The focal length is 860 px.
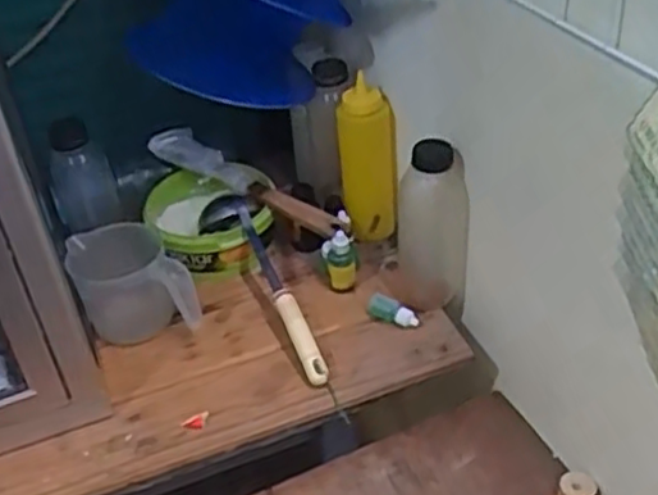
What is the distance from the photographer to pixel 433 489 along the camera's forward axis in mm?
860

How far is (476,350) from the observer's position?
0.953 m

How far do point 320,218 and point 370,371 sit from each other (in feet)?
0.681

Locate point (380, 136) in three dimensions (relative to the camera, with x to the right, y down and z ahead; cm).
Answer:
(5.9, -12.6, 97.3)

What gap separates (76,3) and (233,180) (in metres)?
0.266

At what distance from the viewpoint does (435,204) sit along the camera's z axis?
897mm

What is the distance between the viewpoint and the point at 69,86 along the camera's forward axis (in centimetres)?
109.2

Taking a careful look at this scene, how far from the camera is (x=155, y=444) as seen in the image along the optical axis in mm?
819

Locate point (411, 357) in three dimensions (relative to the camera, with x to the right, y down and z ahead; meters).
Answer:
(0.085, 0.113, 0.885)

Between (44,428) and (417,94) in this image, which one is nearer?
(44,428)

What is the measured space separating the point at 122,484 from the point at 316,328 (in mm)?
257

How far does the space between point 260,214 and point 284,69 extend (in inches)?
7.94

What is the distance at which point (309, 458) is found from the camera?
3.049 ft

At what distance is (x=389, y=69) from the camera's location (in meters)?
0.949

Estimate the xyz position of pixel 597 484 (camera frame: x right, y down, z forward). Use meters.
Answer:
(0.254, 0.224, 0.814)

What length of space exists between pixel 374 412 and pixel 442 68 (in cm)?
36.9

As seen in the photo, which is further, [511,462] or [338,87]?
[338,87]

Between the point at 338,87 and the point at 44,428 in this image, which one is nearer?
the point at 44,428

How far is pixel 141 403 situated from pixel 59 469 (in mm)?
101

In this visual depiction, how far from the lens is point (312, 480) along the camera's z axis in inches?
34.56

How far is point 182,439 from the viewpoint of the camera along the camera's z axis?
32.33 inches

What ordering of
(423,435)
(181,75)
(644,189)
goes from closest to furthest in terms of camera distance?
(644,189)
(423,435)
(181,75)

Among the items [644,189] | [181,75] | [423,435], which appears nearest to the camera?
[644,189]
